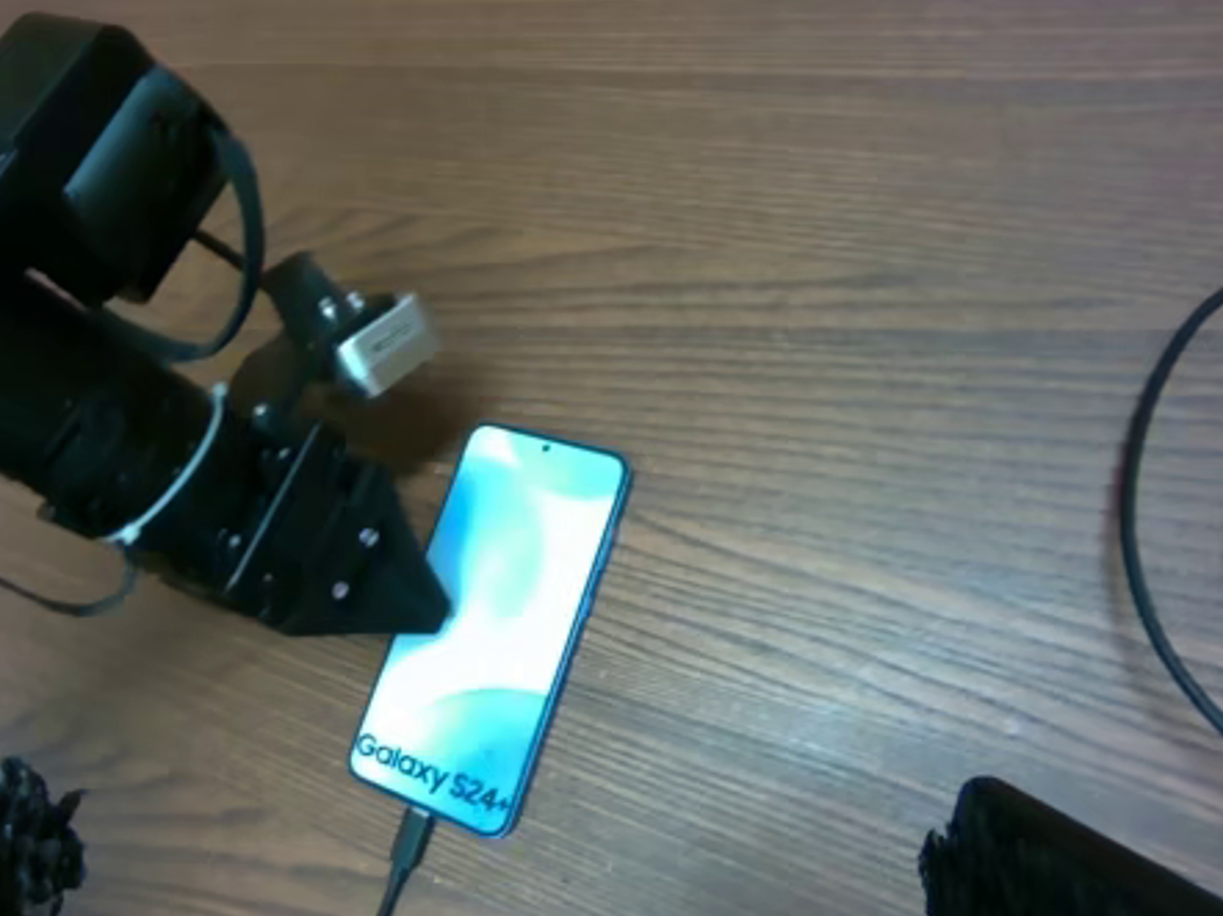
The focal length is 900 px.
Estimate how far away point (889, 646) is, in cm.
31.9
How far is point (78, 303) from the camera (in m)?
0.27
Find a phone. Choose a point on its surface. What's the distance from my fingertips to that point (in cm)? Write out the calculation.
Where the fingertips would meet: pixel (512, 821), depth: about 9.5 cm
Phone: pixel (471, 679), depth: about 35.9 cm
Ahead = object depth - fingertip depth = 35.9 - 9.5 = 26.4 cm
Right of the fingertips: about -1.7 cm
Down from the fingertips: about 4.0 cm
Total distance = sqrt(ahead^2 + right^2 + down^2) = sqrt(26.4^2 + (-1.7)^2 + 4.0^2) = 26.8 cm
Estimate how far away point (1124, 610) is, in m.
0.30
